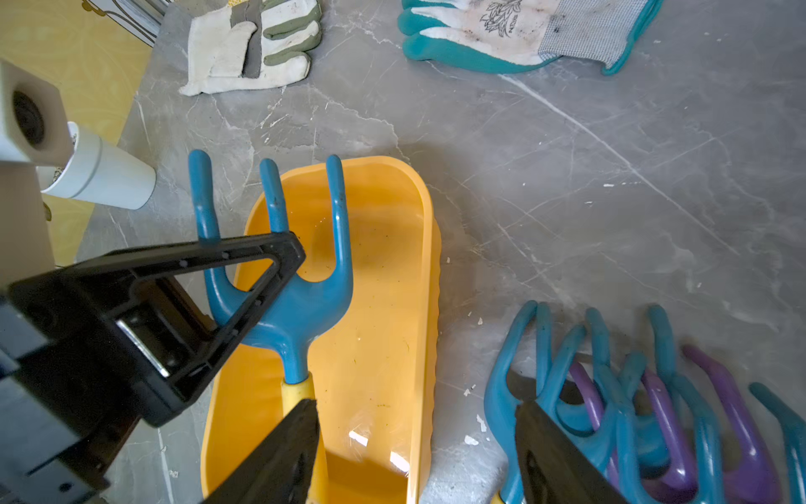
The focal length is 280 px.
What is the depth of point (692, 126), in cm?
19.8
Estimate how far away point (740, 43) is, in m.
0.199
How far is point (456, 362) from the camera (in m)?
0.218
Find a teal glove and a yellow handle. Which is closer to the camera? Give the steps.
Teal glove: at (482, 35), depth ≈ 26.0 cm
Yellow handle: at (300, 389), depth ≈ 15.9 cm
Compare the depths: 15.9 < 26.0
Answer: yellow handle
